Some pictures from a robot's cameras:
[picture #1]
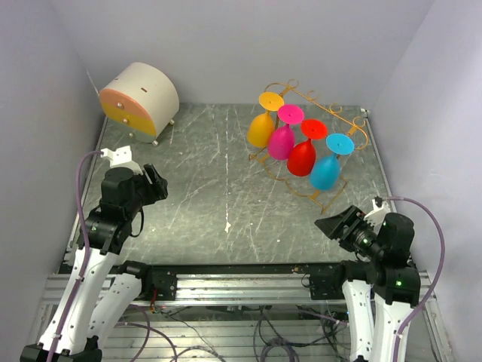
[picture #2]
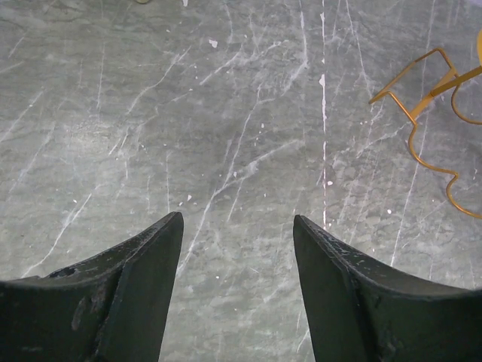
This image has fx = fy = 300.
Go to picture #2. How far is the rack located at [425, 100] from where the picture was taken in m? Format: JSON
{"estimate_m": 0.470}
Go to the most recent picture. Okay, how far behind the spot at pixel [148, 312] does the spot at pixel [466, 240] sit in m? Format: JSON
{"estimate_m": 0.392}
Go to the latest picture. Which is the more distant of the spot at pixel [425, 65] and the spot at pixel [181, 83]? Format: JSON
{"estimate": "spot at pixel [425, 65]"}
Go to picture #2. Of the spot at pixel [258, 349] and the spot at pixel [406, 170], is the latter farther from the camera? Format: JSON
{"estimate": true}
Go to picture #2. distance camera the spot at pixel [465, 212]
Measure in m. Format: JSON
{"estimate_m": 0.506}
